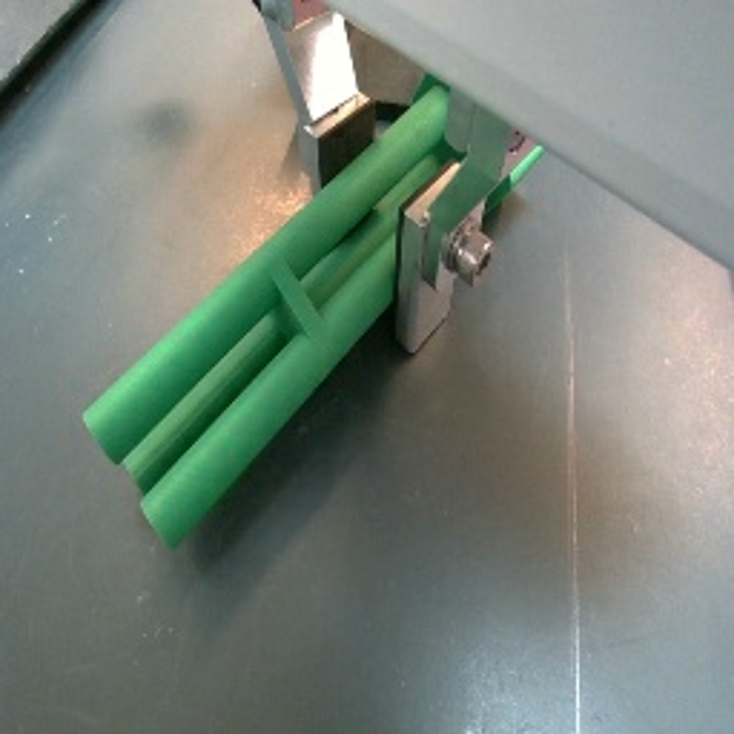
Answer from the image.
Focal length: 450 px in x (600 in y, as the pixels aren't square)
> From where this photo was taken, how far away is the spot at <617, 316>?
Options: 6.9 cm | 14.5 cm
14.5 cm
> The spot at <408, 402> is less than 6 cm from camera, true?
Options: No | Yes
No
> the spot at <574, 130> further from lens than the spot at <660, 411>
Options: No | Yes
No
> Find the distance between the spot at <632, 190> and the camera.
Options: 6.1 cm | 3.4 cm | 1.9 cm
6.1 cm
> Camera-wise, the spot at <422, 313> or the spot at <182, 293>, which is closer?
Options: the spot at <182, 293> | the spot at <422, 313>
the spot at <422, 313>
